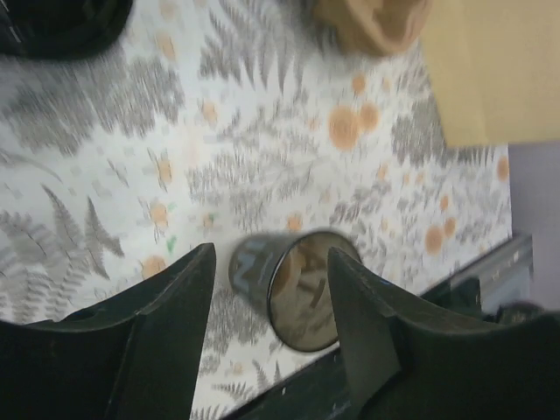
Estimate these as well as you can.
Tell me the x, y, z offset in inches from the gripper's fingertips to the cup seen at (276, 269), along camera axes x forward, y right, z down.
(2.6, 0.1, 0.7)
